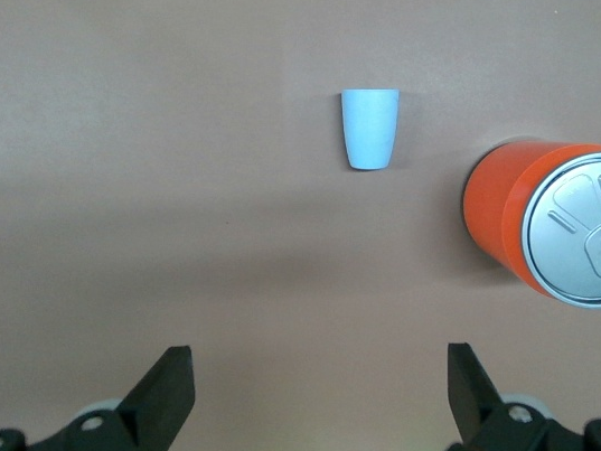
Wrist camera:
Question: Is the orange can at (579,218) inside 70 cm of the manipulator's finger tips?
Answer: Yes.

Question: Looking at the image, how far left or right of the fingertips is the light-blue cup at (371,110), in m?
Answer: Lining my fingers up with the light-blue cup at (371,110) takes a sideways move of 0.042 m to the right.

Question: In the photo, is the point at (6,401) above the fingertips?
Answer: No.

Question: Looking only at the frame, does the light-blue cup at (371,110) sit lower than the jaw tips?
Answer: No.

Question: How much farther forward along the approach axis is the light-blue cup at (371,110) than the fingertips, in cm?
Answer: The forward offset of the light-blue cup at (371,110) from the gripper's fingertips along the tool axis is 40.9 cm.

